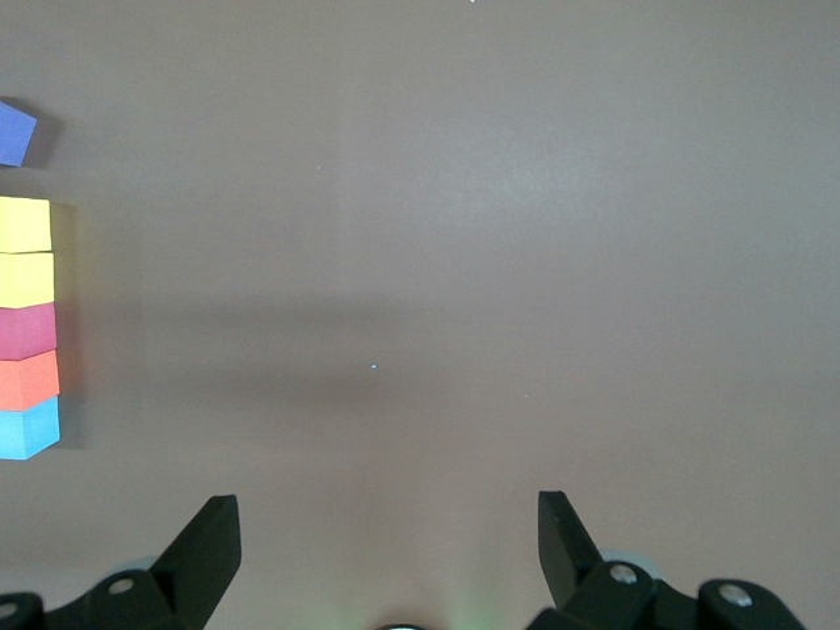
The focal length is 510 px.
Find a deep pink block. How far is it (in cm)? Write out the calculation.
Location: (28, 328)
Edges: (25, 307), (28, 356)
Size in the image = √((28 − 25)² + (356 − 307)²) = 49 px
Actual size ≈ 5.7 cm
Depth = focal length × actual size ÷ size in the image = 510 × 5.7 ÷ 49 = 59.3 cm
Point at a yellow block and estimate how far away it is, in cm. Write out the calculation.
Location: (24, 217)
Edges: (25, 198), (25, 251)
Size in the image = 251 − 198 = 53 px
Actual size ≈ 5.9 cm
Depth = focal length × actual size ÷ size in the image = 510 × 5.9 ÷ 53 = 56.8 cm
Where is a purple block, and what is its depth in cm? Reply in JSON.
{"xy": [24, 127], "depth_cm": 57.5}
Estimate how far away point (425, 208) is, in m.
0.60
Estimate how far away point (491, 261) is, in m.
0.61
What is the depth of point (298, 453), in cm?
65.7
